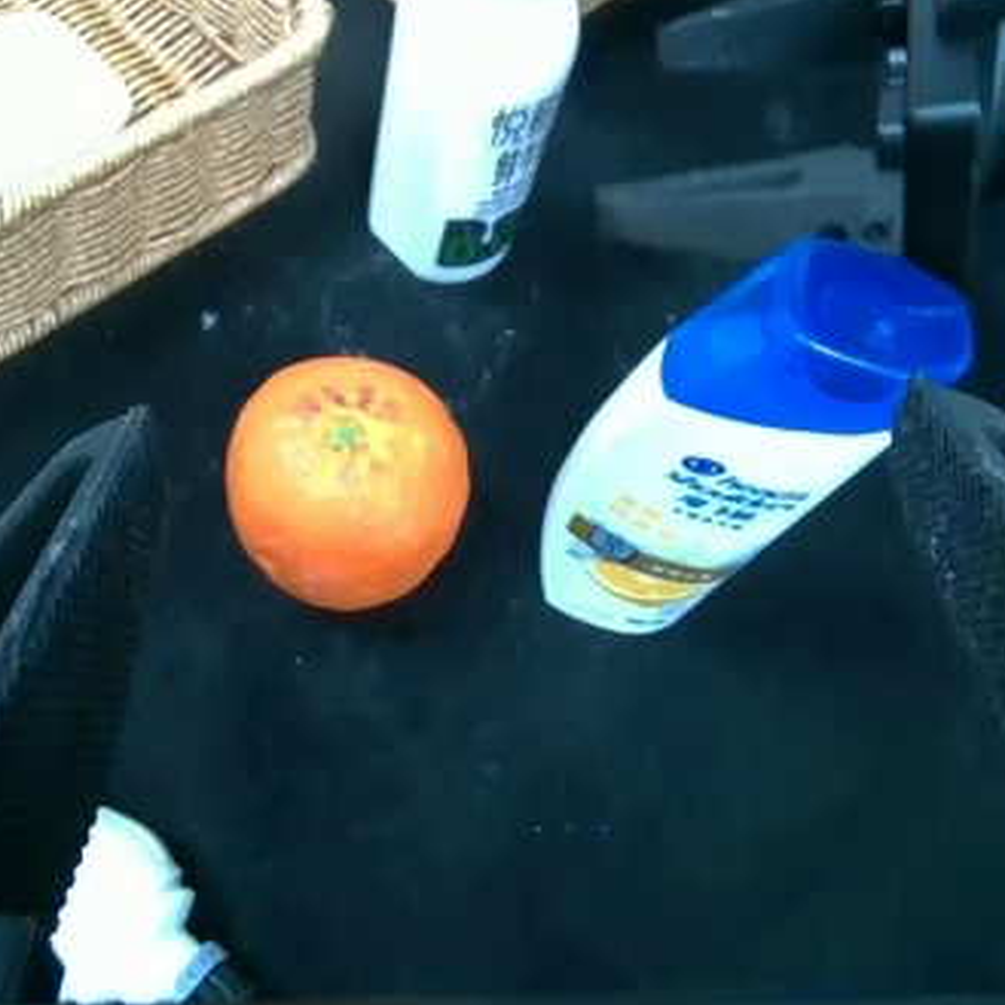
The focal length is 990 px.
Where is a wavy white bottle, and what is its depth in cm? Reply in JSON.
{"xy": [490, 19], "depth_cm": 28.8}
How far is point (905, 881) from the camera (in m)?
0.308
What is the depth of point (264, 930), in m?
0.274
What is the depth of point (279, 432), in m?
0.269
